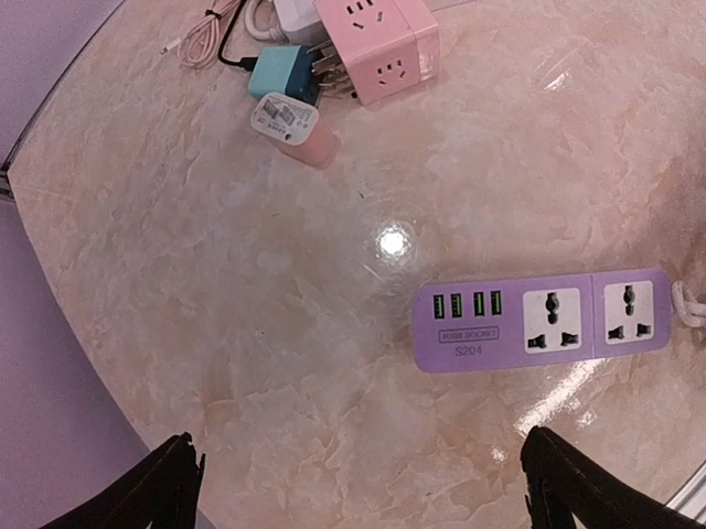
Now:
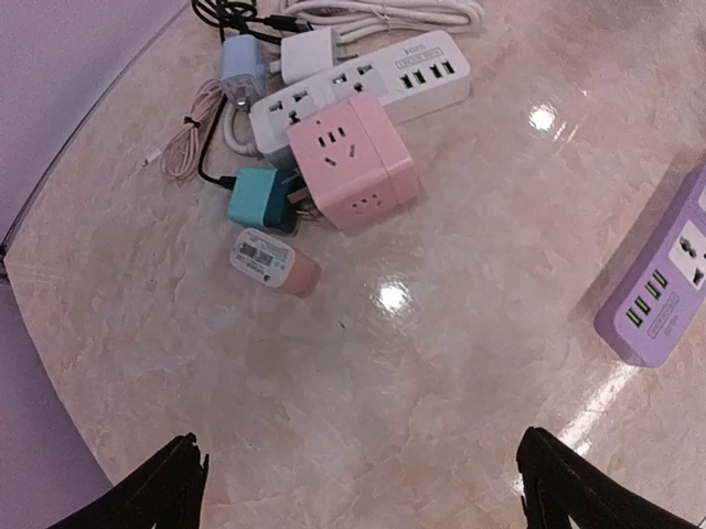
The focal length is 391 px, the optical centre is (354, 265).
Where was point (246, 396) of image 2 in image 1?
[256, 274]
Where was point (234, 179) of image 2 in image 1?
[255, 59]
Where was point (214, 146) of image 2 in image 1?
[234, 36]
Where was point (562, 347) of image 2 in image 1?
[583, 228]
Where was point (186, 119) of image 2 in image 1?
[208, 12]
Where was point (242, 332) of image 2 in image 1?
[255, 207]
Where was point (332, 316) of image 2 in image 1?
[351, 187]
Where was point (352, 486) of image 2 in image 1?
[366, 372]
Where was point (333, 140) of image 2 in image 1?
[361, 8]
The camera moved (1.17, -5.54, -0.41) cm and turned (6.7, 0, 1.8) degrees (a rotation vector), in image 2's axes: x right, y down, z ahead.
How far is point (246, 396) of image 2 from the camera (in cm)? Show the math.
Same point in image 1: (256, 274)
Lens distortion: too large to triangulate
Estimated depth ≈ 26.2 cm
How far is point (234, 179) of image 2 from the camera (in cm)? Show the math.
Same point in image 1: (255, 59)
Lens distortion: too large to triangulate
Estimated depth ≈ 27.2 cm
